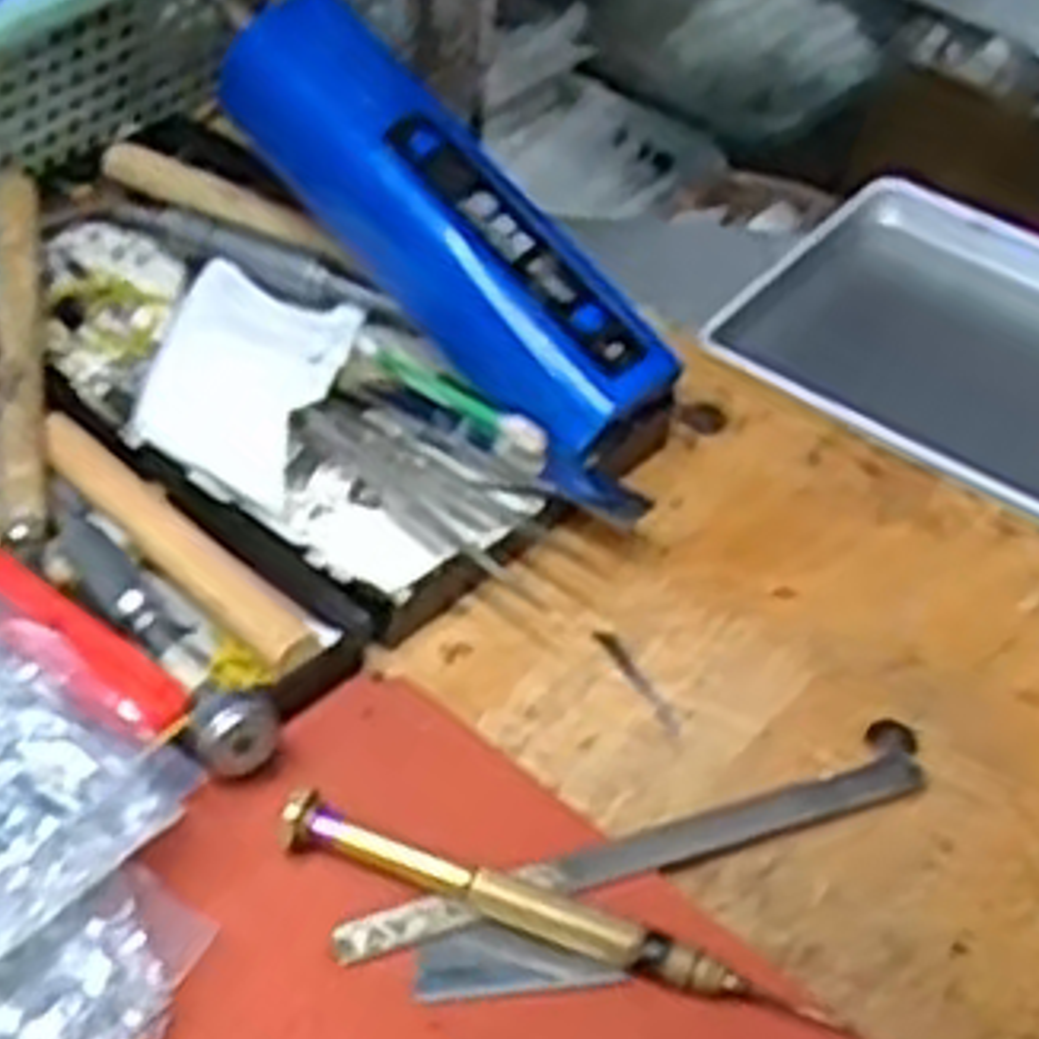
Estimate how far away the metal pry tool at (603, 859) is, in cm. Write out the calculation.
Opposite edges: (344, 966), (920, 749)
True span across the line of sight ~ 12.0 cm
Span in the image = sqrt((920 - 344)**2 + (966 - 749)**2) = 616 px
Focal length ~ 1840 px
Distance = focal length * true span / span in the image = 1840 * 12.0 / 616 = 35.8 cm
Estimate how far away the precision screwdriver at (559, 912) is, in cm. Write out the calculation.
Opposite edges: (284, 814), (837, 1031)
True span across the line of sight ~ 11.1 cm
Span in the image = sqrt((837 - 284)**2 + (1031 - 814)**2) = 594 px
Distance = focal length * true span / span in the image = 1840 * 11.1 / 594 = 34.4 cm
